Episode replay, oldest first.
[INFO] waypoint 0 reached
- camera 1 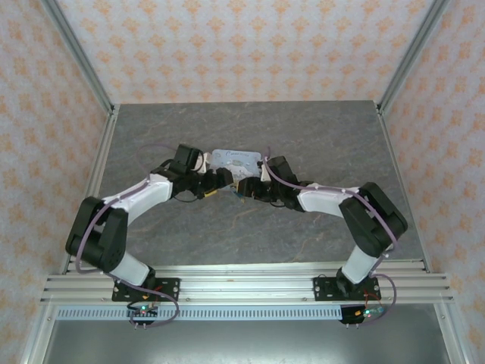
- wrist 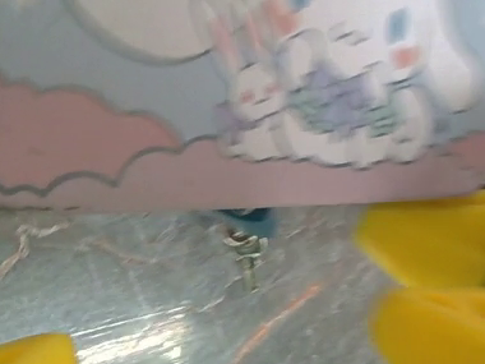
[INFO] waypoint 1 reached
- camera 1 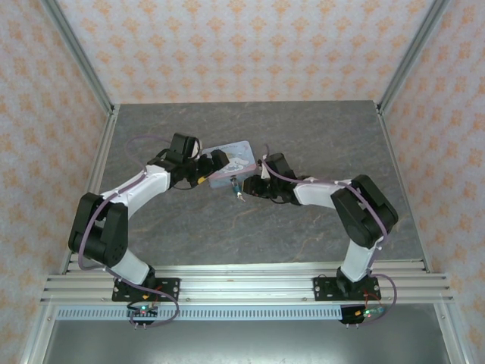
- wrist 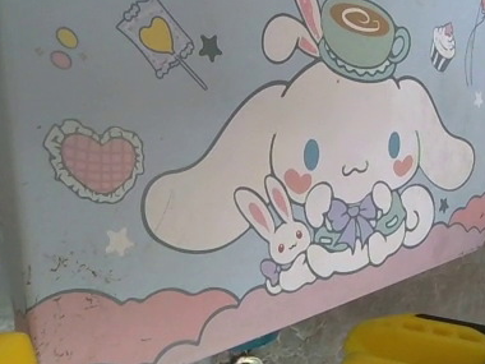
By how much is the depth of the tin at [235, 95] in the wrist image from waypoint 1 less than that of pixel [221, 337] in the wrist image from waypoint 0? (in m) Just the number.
0.086
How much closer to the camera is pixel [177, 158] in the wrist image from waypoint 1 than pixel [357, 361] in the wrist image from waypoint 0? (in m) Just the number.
0.155
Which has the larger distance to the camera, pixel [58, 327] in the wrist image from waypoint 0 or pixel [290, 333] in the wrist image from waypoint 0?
pixel [290, 333] in the wrist image from waypoint 0
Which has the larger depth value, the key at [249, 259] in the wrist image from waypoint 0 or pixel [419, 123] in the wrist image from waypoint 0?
key at [249, 259] in the wrist image from waypoint 0
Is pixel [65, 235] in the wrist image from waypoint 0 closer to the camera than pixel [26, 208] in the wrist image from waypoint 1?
No.
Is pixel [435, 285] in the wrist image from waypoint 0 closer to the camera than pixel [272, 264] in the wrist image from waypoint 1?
No.
